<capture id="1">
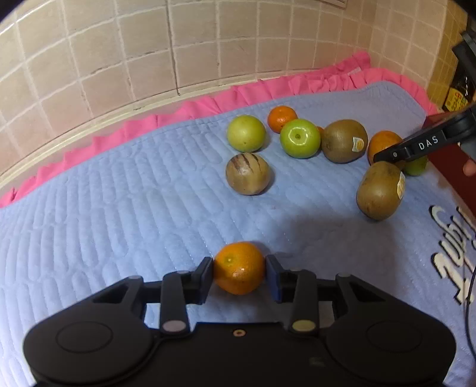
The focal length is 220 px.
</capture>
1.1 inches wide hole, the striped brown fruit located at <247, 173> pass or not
No
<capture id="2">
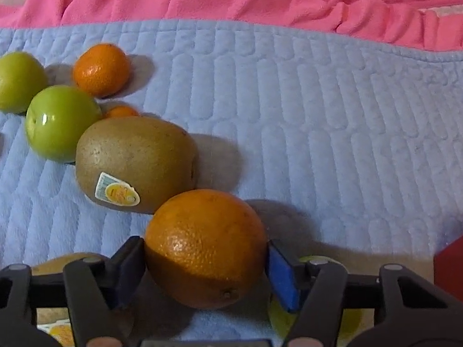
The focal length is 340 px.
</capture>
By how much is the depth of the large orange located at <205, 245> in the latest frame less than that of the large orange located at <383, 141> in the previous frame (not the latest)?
4.0 inches
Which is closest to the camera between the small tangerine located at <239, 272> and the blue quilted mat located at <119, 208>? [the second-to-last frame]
The small tangerine
